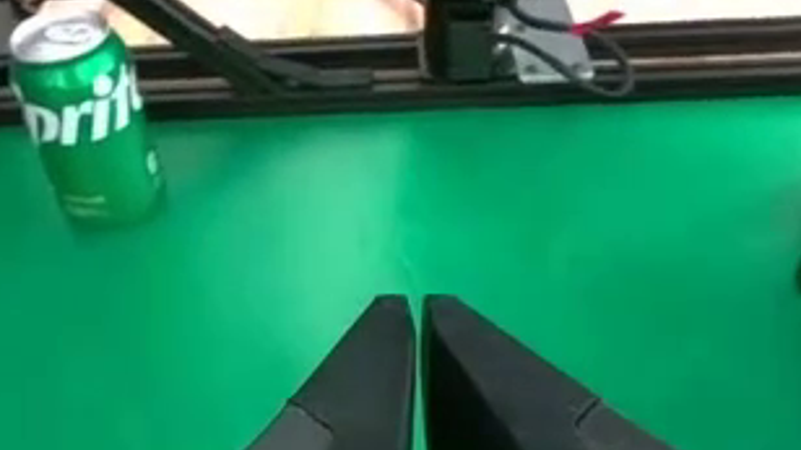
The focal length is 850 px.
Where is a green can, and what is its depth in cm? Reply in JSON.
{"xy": [74, 68], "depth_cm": 43.9}
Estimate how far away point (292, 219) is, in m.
0.51
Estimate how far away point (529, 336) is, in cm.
43.2
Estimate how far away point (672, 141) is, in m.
0.54
